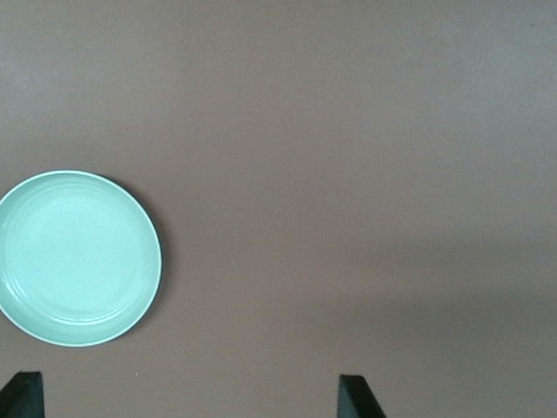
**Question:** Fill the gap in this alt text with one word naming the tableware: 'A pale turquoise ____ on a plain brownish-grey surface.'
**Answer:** Plate

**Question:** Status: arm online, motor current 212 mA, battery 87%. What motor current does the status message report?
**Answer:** The motor current is 212 mA.

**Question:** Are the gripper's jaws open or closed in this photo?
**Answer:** Open, jaws apart

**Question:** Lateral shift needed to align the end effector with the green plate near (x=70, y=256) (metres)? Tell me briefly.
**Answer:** Looks like 0.165 metres to the left.

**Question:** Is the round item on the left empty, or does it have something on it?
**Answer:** It is empty.

